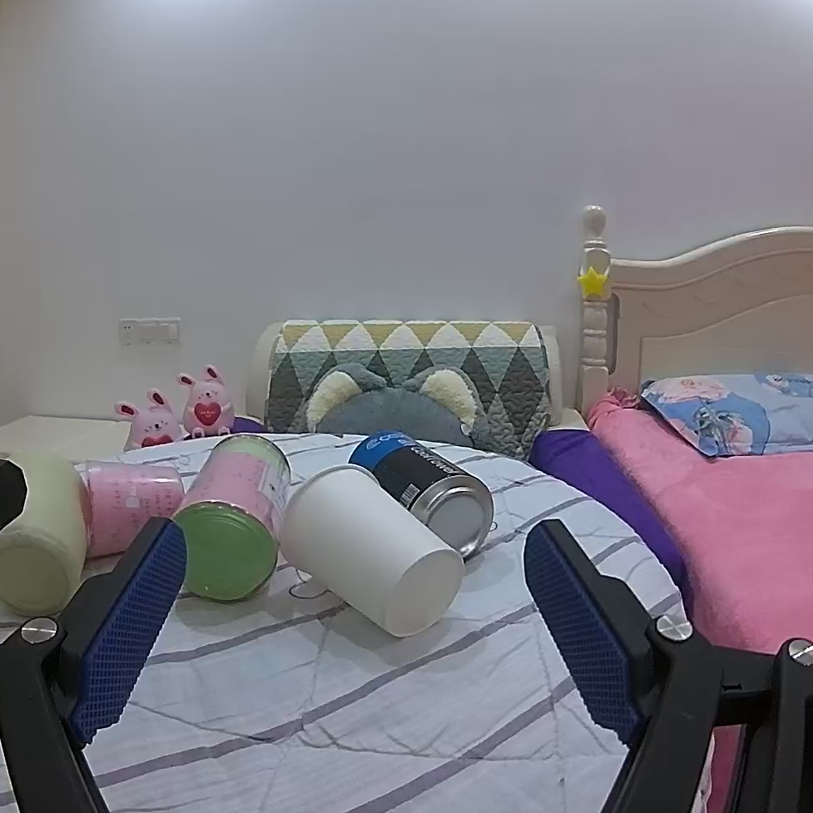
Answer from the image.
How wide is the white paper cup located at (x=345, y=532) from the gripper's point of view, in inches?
2.2
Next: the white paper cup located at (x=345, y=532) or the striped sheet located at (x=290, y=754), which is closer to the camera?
striped sheet
